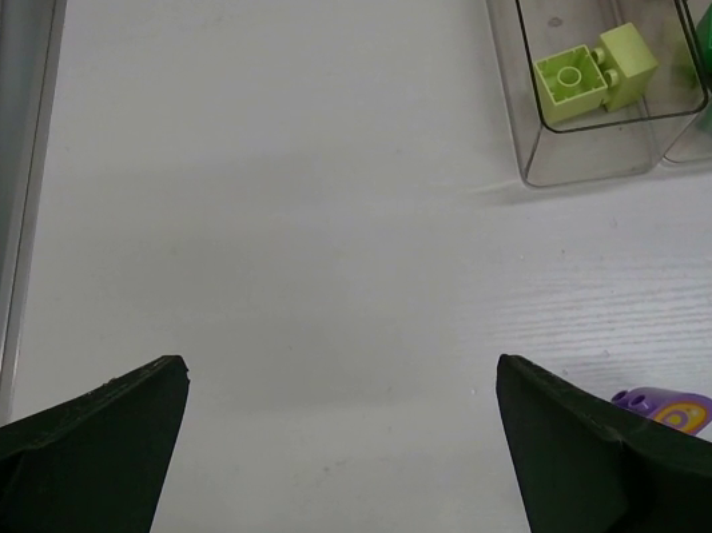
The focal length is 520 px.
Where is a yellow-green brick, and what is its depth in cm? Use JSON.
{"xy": [625, 58], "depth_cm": 28.4}
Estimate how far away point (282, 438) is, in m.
0.29
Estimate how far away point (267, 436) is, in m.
0.29
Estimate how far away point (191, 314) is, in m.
0.32
